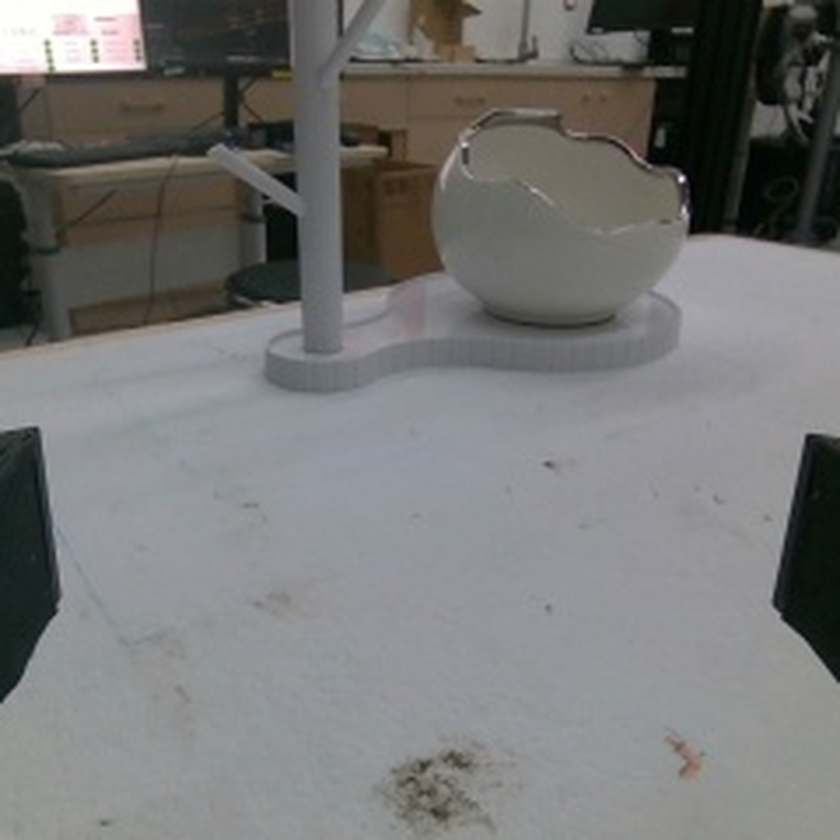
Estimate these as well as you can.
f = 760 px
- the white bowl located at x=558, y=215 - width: 12.4 centimetres
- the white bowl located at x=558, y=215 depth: 36.0 centimetres
